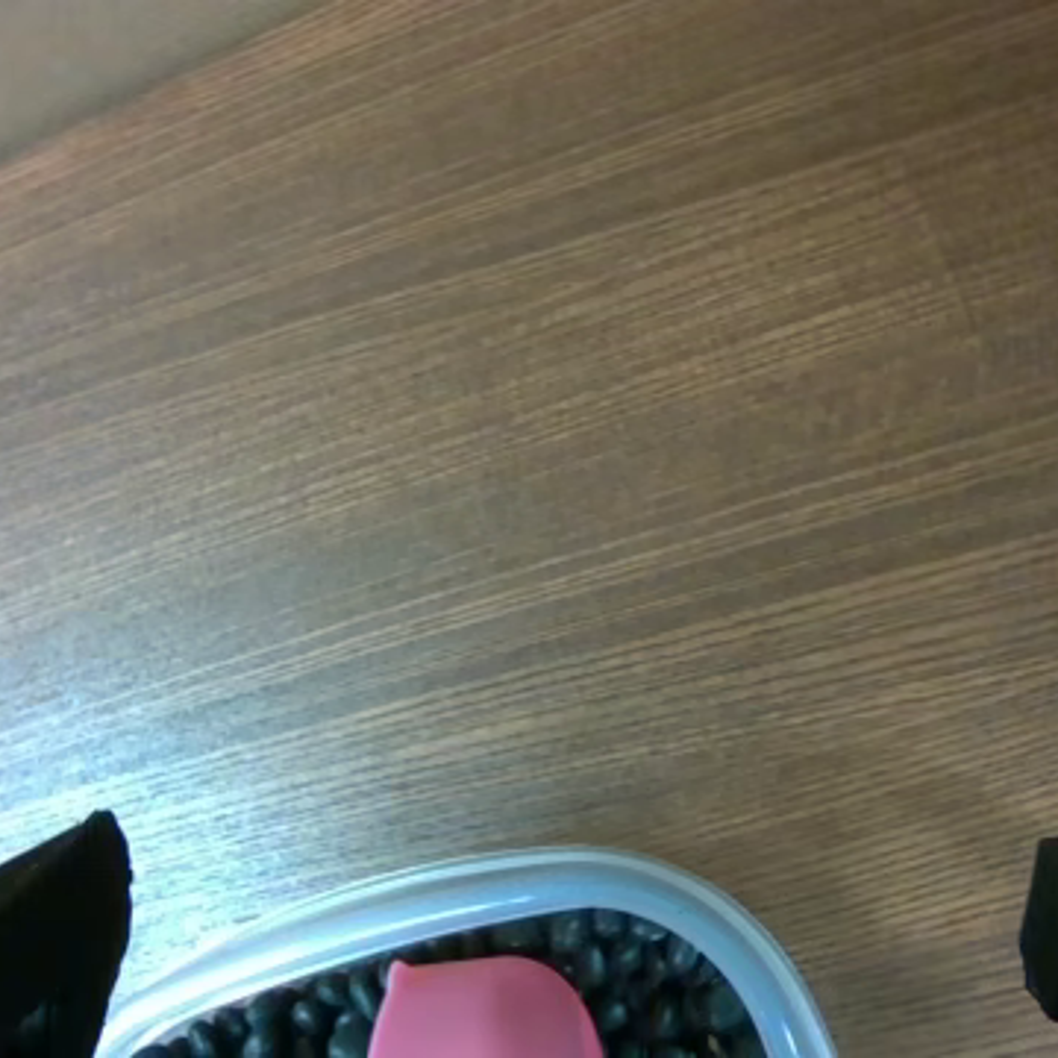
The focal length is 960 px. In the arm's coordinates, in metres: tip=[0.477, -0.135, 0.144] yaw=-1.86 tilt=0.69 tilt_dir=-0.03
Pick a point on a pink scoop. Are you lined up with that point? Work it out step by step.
Pink scoop: at (489, 1009)
Going straight down, the gripper lands at: (722, 804)
Offset right in the picture: about -0.040 m
Offset up in the picture: about -0.036 m
Picture right, in the arm's axes = (cos(yaw), sin(yaw)) = (cos(-1.86), sin(-1.86)) = (-0.285, -0.958)
Picture up, in the arm's axes = (-sin(yaw), cos(yaw)) = (0.958, -0.285)
Move = offset right * picture right + offset up * picture up = -0.040 * (-0.285, -0.958) + (-0.036) * (0.958, -0.285) = (-0.023, 0.049) m
Goal = tip + move = (0.477, -0.135) + (-0.023, 0.049) = (0.454, -0.086) m
Length of the move = sqrt((-0.023)^2 + 0.049^2) = 0.054 m
Lined up (within 0.02 m)? 0.054 >= 0.02, so no
